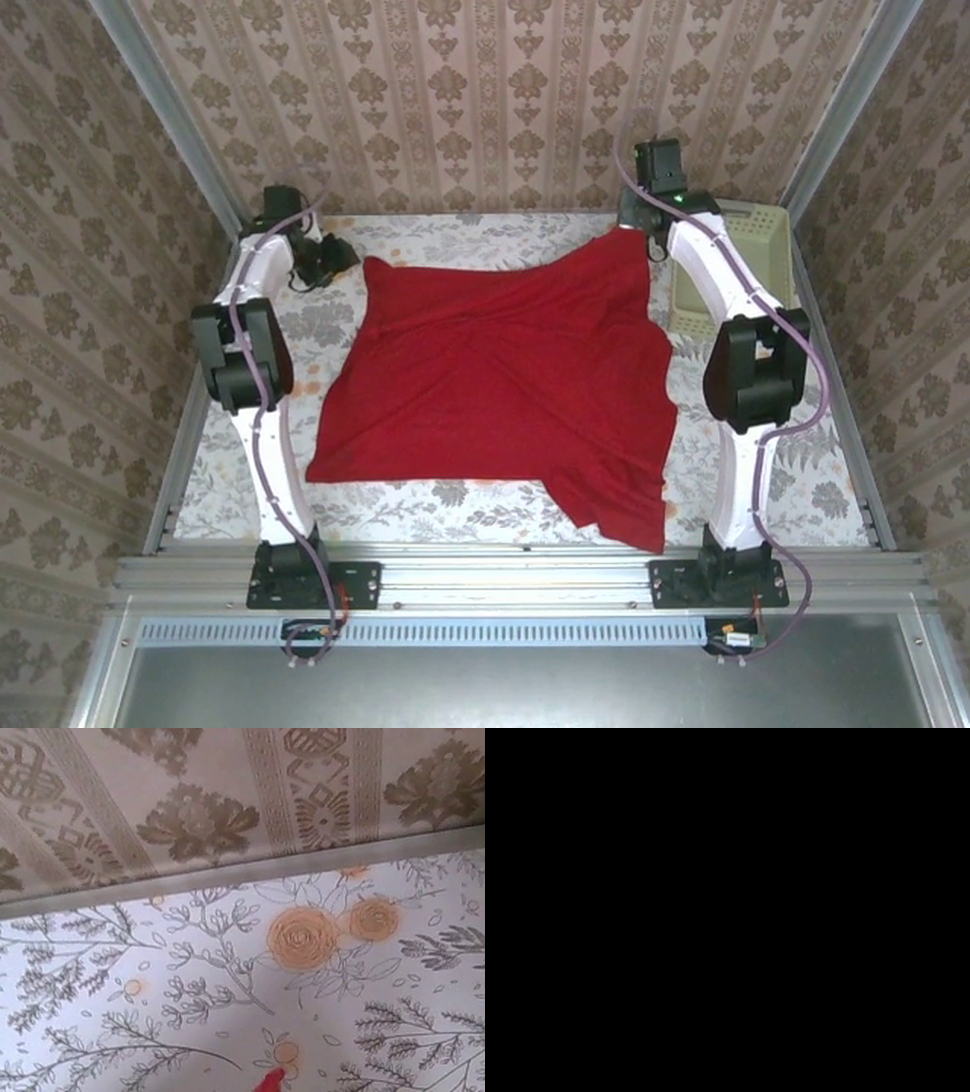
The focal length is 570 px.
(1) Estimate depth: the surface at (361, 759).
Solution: About 298 millimeters
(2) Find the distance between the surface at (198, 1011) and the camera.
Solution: About 310 millimeters
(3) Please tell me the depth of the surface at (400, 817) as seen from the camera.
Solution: About 341 millimeters
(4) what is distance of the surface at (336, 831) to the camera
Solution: About 350 millimeters
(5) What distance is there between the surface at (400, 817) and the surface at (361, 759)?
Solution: About 59 millimeters
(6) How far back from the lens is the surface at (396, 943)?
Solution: About 305 millimeters
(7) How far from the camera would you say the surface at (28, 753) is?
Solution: About 283 millimeters
